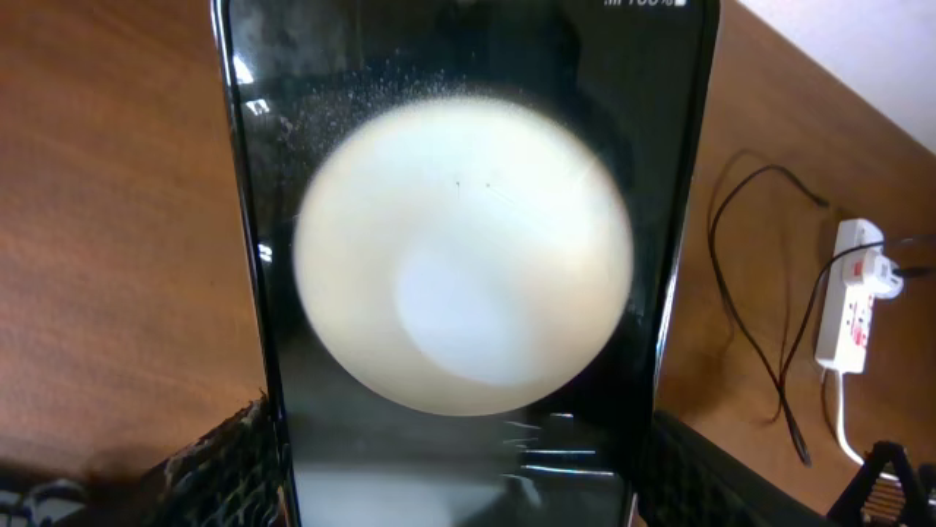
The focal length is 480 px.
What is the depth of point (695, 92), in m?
0.081
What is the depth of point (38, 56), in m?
0.349
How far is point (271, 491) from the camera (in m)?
0.092
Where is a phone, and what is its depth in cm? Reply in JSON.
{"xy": [595, 65], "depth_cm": 7.9}
